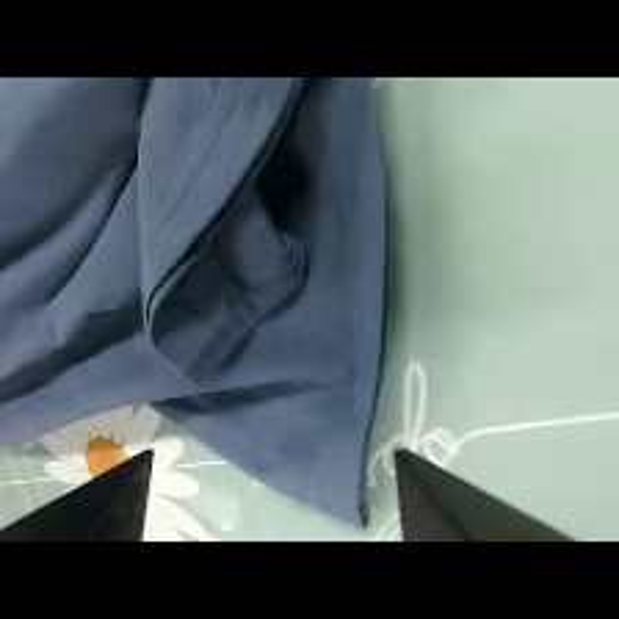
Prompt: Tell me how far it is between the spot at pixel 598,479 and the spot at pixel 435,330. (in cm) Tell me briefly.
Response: Going straight from the spot at pixel 598,479 to the spot at pixel 435,330 covers 6.8 cm.

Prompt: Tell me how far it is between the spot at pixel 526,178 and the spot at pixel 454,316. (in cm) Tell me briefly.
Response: Going straight from the spot at pixel 526,178 to the spot at pixel 454,316 covers 4.8 cm.

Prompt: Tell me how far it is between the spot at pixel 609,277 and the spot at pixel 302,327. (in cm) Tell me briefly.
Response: Going straight from the spot at pixel 609,277 to the spot at pixel 302,327 covers 10.5 cm.

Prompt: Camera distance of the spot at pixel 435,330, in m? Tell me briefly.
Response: The distance between the lens and the spot at pixel 435,330 is 0.214 m.

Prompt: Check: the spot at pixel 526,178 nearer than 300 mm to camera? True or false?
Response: true

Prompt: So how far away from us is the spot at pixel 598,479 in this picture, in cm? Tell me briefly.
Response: The distance between the lens and the spot at pixel 598,479 is 19.9 cm.

